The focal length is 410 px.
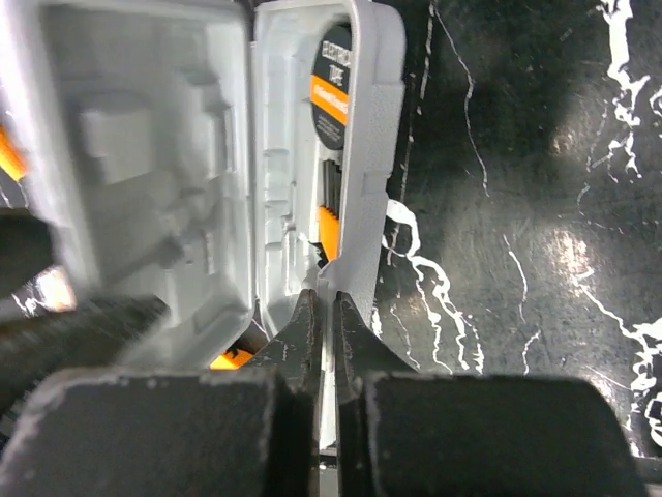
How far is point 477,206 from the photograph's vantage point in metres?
0.213

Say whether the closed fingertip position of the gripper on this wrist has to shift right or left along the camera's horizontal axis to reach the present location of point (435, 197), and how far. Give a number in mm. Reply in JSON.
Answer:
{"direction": "right", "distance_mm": 56}

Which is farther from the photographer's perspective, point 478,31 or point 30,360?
point 478,31

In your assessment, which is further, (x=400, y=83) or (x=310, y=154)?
(x=310, y=154)

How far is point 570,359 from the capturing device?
0.740ft

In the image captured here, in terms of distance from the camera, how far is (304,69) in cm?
19.4

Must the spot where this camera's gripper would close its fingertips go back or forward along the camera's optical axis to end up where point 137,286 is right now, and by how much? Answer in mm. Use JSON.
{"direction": "forward", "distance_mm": 32}

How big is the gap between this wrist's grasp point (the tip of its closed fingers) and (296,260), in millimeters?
93

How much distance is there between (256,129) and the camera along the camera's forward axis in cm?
21.3

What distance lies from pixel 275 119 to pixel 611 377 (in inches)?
9.00

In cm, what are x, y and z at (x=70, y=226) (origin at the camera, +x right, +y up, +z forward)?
(-9.4, 0.9, 14.3)

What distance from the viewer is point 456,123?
20.0 centimetres

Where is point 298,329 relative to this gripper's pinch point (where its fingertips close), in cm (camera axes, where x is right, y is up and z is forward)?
(-0.8, 0.0, -4.5)

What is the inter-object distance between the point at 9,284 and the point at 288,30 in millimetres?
192

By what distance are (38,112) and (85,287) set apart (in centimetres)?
6.5

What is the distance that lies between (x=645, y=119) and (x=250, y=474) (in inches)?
8.18

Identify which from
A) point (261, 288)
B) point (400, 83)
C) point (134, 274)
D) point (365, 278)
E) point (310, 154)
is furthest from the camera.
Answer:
point (261, 288)

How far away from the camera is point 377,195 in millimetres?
145

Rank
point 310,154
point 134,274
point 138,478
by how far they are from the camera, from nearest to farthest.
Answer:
point 138,478
point 134,274
point 310,154

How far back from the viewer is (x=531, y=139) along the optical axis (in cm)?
18.9

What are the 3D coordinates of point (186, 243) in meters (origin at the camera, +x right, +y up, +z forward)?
(-0.077, 0.005, 0.210)

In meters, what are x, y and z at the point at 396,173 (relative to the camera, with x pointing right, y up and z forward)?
(0.034, 0.044, 0.224)

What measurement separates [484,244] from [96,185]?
185 mm

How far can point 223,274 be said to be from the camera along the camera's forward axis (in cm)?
24.5

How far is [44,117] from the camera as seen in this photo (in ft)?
0.414

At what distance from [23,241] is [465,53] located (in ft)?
0.779

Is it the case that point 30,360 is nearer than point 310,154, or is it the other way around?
point 30,360
